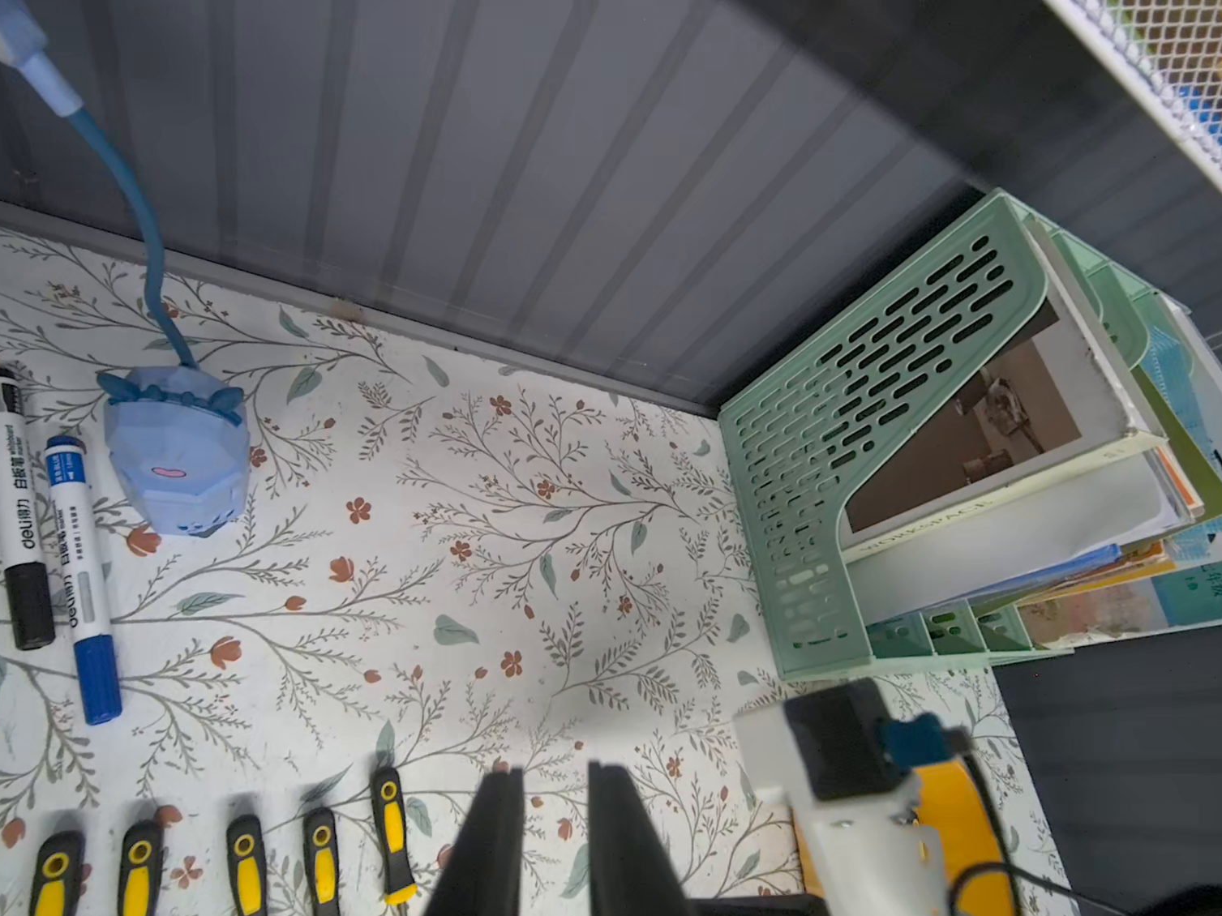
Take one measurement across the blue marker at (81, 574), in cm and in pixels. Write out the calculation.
Physical span ≈ 14.1 cm
Edge pixels: (62, 436), (103, 721)
Span in pixels = sqrt((103 - 62)^2 + (721 - 436)^2) = 288 px
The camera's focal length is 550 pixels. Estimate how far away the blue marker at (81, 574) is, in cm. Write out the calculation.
Distance from the camera = focal length * physical span / span in pixels = 550 * 14.1 / 288 = 26.9 cm
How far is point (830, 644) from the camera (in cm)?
43.3
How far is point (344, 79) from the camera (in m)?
0.304
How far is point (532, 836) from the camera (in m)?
0.332
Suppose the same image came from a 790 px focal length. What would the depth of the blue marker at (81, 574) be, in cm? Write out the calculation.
Distance from the camera = focal length * physical span / span in pixels = 790 * 14.1 / 288 = 38.7 cm
